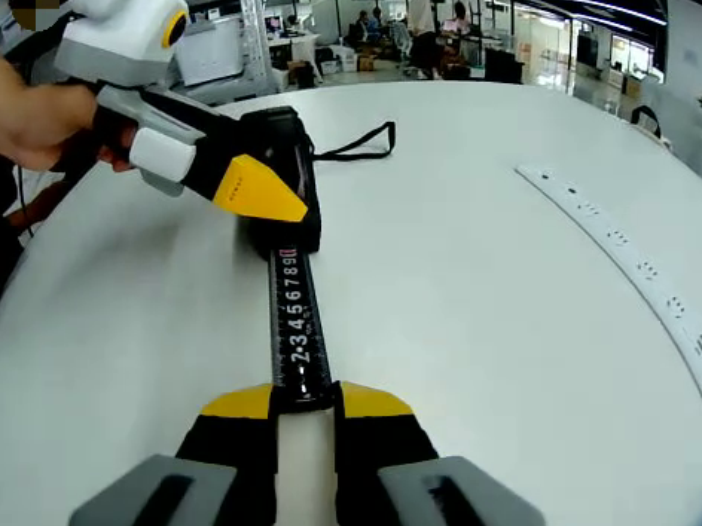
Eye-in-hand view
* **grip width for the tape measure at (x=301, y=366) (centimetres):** 2.2
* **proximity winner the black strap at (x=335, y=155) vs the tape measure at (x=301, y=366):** tape measure
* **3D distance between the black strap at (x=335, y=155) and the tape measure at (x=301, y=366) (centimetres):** 23.5
